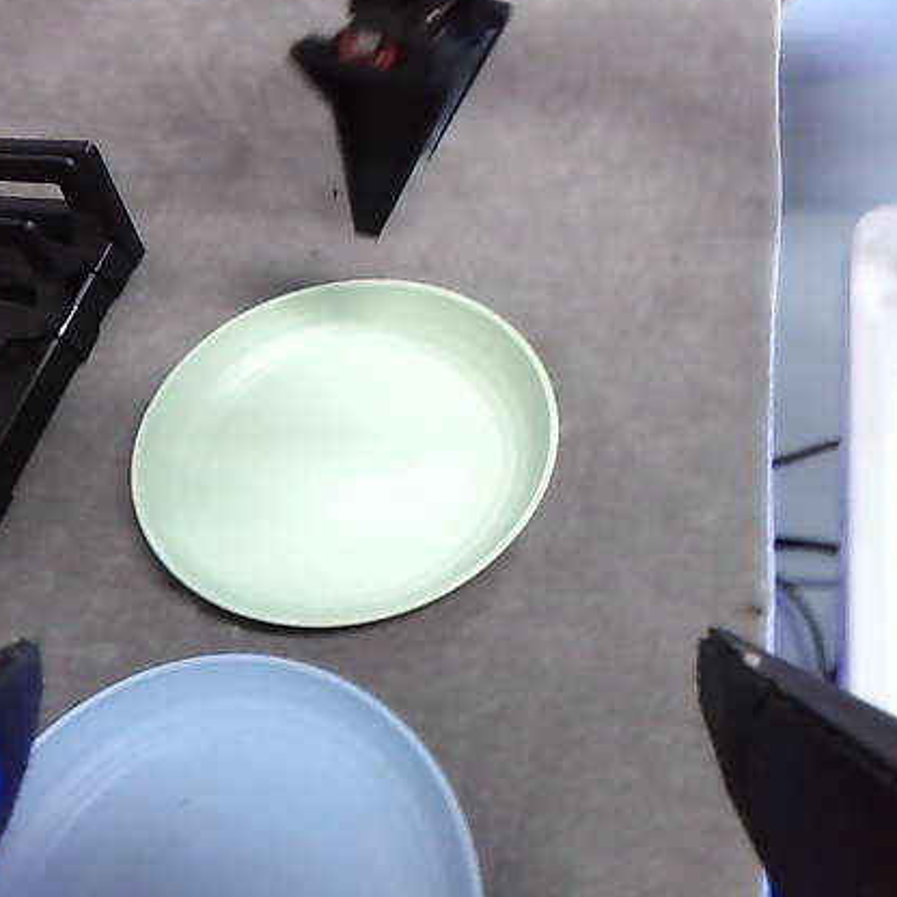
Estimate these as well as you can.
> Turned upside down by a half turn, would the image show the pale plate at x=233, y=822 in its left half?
no
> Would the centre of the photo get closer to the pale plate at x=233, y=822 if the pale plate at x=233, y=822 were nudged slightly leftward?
no
